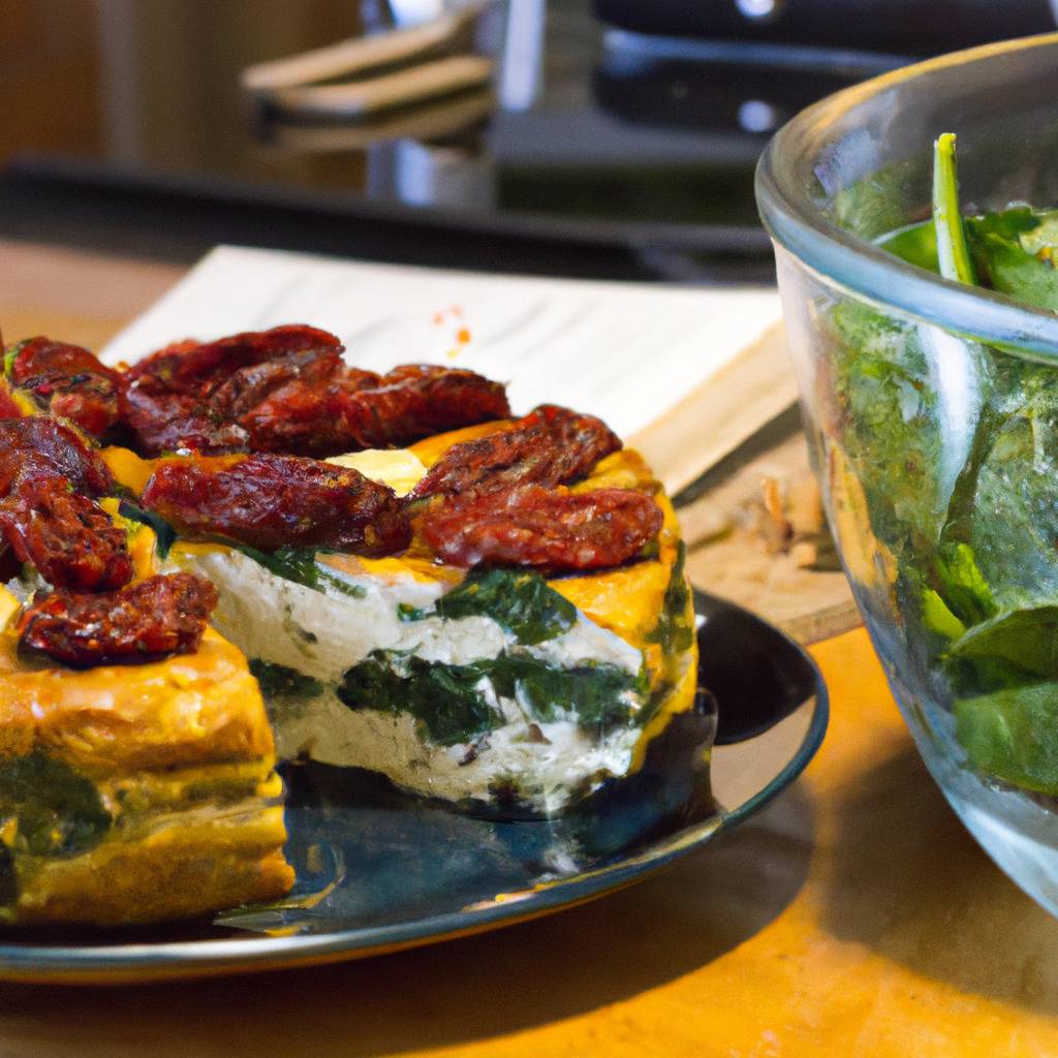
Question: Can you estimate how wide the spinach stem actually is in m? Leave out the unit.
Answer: 0.005

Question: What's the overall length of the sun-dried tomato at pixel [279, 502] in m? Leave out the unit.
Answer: 0.047

